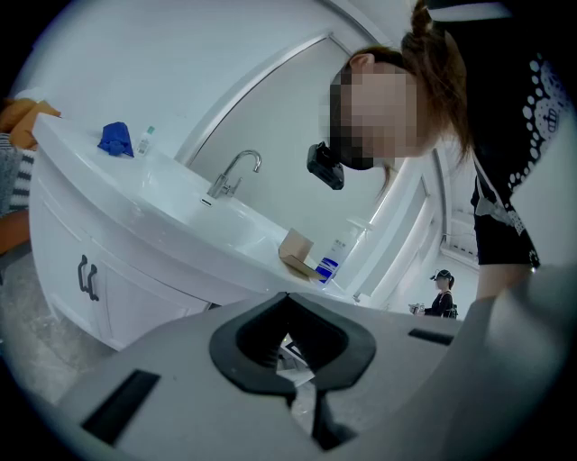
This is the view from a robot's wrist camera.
Query: So how far away from us is the point at x=260, y=175 in this picture in mm? Number only.
Result: 812
Query: Straight-line distance, the faucet @ x=216, y=186 to the point at x=314, y=129 in mm? Number only.
Result: 779
Query: How far does the camera sit from the faucet @ x=216, y=186 in mm? Number only.
Result: 539
Query: Where along the depth axis is the point at x=302, y=169, counting from the camera in mm? Number only.
Result: 897
Query: I want to know how far the point at x=260, y=175 is from the point at x=302, y=169. Measure in mm. Number only.
Result: 298
Query: Could you estimate how far the point at x=401, y=281 is from the camera in mm? Number only.
Result: 2102
